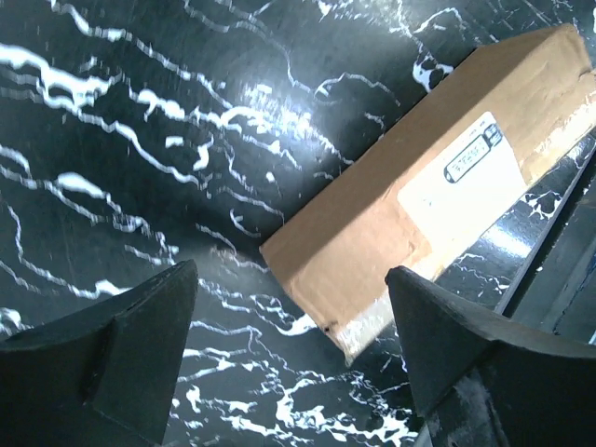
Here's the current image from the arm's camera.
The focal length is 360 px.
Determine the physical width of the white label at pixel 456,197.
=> about 3.0 in
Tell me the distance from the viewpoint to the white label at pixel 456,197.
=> about 8.6 in
